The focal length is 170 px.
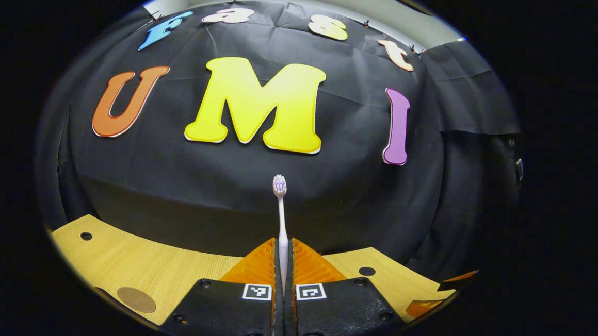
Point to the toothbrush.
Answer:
(280, 210)

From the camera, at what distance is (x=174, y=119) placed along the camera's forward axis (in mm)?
326

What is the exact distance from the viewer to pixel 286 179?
42.3cm

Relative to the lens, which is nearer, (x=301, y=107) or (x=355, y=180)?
(x=301, y=107)

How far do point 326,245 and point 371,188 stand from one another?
26.3cm

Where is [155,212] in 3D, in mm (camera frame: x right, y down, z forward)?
(-392, 140, 305)

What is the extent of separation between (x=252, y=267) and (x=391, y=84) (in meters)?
0.765

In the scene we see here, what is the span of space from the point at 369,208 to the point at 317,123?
1.224 feet

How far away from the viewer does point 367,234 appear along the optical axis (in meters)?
0.547

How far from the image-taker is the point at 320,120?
438mm

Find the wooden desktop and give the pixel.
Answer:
(127, 261)

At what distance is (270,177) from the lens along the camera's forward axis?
410 millimetres

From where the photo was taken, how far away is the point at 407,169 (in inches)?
22.34

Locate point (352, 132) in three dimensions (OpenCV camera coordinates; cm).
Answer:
(16.4, -12.1, 46.8)

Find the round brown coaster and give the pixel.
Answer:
[136,299]

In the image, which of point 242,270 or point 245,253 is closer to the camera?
point 242,270

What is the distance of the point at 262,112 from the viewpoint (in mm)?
393

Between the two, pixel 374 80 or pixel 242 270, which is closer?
pixel 242 270

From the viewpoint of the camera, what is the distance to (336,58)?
455 mm

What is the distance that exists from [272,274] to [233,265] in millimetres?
388
